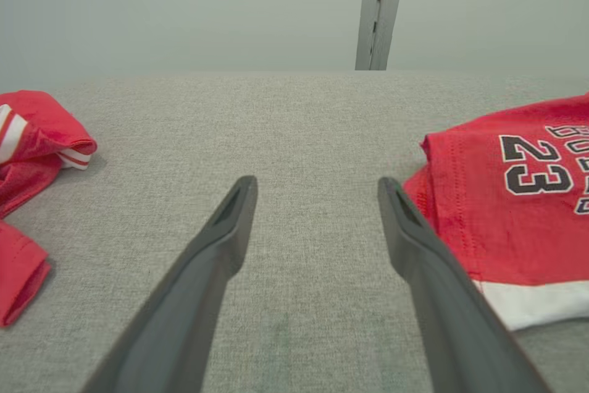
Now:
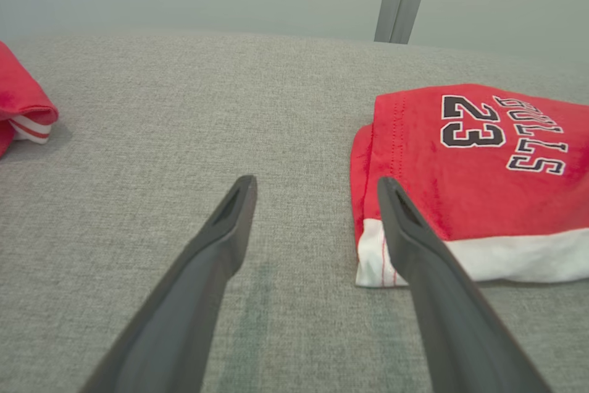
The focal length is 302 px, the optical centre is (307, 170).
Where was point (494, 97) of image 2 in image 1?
moved
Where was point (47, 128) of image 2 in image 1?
[88, 157]
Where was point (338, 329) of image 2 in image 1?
[316, 281]
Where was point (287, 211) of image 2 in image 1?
[276, 204]
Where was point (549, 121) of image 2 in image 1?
moved
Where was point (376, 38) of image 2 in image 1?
[356, 67]
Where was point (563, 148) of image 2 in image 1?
moved
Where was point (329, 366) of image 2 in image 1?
[309, 305]
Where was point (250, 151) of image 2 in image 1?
[246, 163]
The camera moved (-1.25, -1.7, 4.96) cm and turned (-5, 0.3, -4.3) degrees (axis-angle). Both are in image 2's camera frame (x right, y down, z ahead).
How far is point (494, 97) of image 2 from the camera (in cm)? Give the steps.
Match in image 1: it moved, so can't triangulate
Estimated depth ≈ 17.6 cm
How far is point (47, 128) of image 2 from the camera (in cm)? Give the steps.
Match in image 1: (88, 157)
Lens distortion: too large to triangulate
Estimated depth ≈ 17.3 cm
